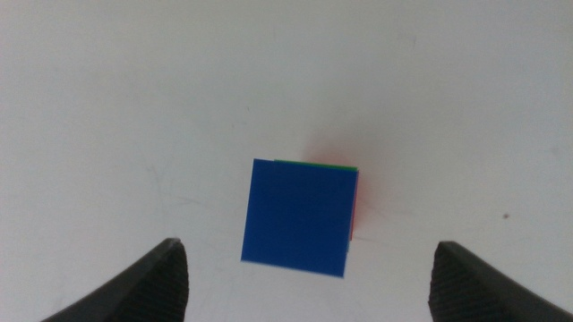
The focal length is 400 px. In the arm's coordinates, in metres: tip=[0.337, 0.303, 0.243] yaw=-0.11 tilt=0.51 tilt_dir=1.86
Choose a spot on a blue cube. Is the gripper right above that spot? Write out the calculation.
Blue cube: pixel (297, 216)
Going straight down, the gripper lands at: (335, 244)
Gap right in the image ≈ -0.019 m
Gap up in the image ≈ 0.013 m
Image right, in the arm's axes = (cos(yaw), sin(yaw)) = (cos(-0.11), sin(-0.11)) = (0.994, -0.110)
Image up, in the arm's axes = (-sin(yaw), cos(yaw)) = (0.110, 0.994)
Move = gap right · image right + gap up · image up = -0.019 · (0.994, -0.110) + 0.013 · (0.110, 0.994) = (-0.017, 0.015) m
Goal = tip + move = (0.337, 0.303) + (-0.017, 0.015) = (0.320, 0.318) m
Distance to move = √((-0.017)² + 0.015²) = 0.023 m
Lined up (within 0.02 m)? 0.023 ≥ 0.02, so no
